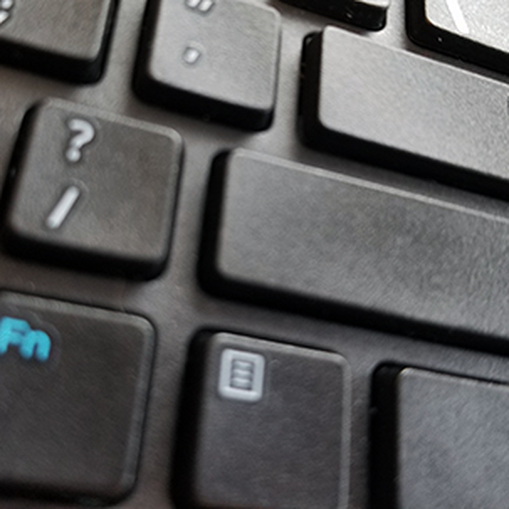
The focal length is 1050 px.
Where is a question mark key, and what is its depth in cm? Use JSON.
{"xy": [91, 192], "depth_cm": 9.4}
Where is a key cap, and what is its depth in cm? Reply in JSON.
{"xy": [395, 262], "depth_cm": 10.1}
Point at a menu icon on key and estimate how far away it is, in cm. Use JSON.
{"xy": [241, 375], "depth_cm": 9.1}
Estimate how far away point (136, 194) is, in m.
0.095
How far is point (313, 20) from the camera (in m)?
0.113
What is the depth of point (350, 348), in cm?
9.8
